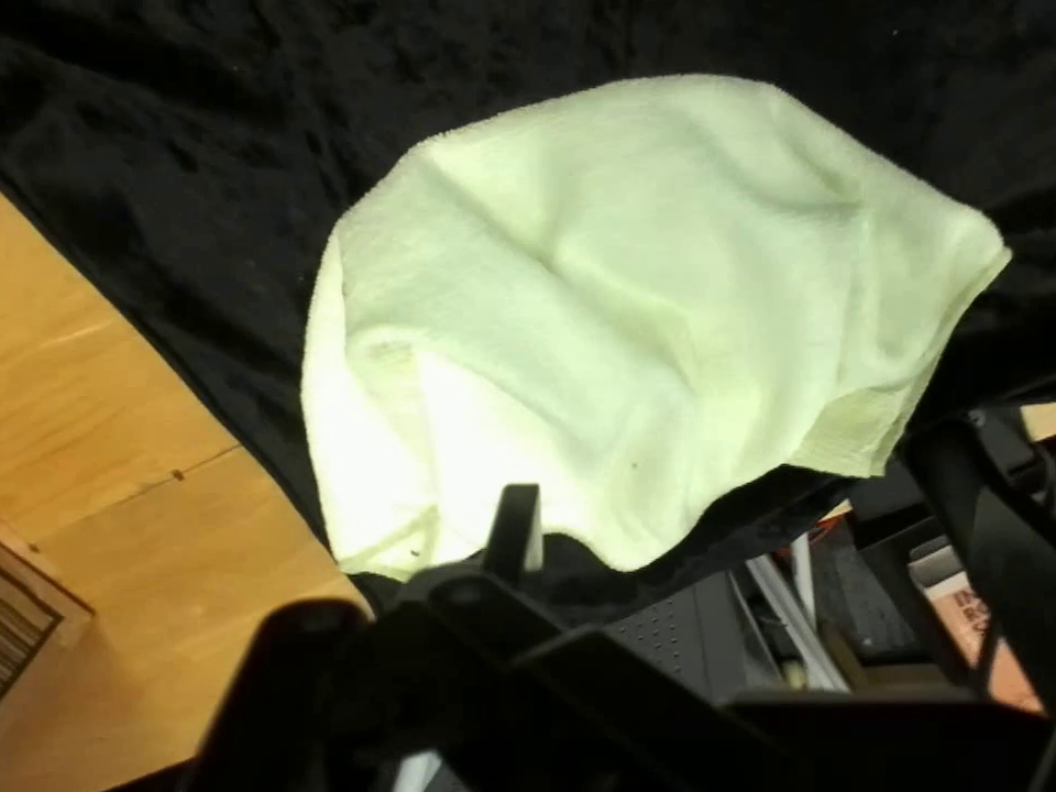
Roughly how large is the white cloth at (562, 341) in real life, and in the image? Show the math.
True size ≈ 25.9 cm
Edge pixels: (305, 412), (992, 225)
Size in the image = √((992 - 305)² + (412 - 225)²) = 712 px
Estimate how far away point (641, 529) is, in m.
0.334
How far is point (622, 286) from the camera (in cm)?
25.6
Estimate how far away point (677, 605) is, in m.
1.212
